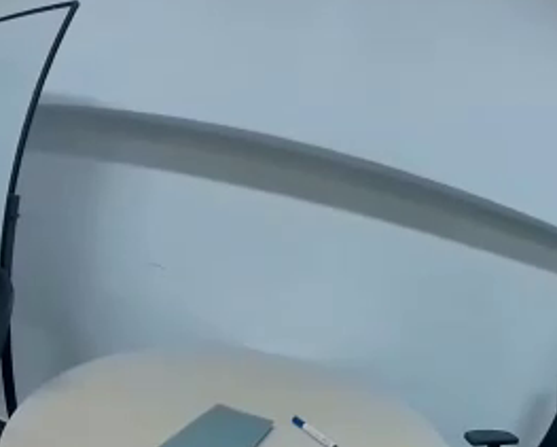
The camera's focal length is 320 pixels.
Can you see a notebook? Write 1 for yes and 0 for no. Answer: 1
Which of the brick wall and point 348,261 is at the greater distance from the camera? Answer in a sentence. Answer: This photo doesn't show any brick wall.
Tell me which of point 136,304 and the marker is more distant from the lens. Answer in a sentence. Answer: Point 136,304 is deeper.
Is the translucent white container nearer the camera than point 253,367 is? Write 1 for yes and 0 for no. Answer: I don't see any translucent white container in this image.
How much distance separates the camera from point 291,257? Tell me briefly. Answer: About 48.2 inches from the camera.
